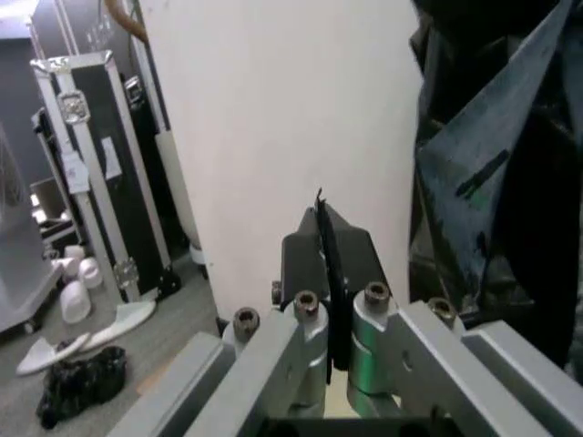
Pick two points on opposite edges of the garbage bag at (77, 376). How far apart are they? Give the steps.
Actual size ≈ 12.4 cm
Opposite edges: (70, 362), (91, 404)
Size in the image = √((91 − 70)² + (404 − 362)²) = 47 px
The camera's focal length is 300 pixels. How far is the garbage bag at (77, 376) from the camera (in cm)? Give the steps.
Distance = focal length × actual size / size in the image = 300 × 12.4 / 47 = 79.1 cm
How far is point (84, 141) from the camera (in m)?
1.001
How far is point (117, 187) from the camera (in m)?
1.085
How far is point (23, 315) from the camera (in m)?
1.273
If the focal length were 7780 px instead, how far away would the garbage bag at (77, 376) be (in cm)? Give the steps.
Distance = focal length × actual size / size in the image = 7780 × 12.4 / 47 = 2052.6 cm
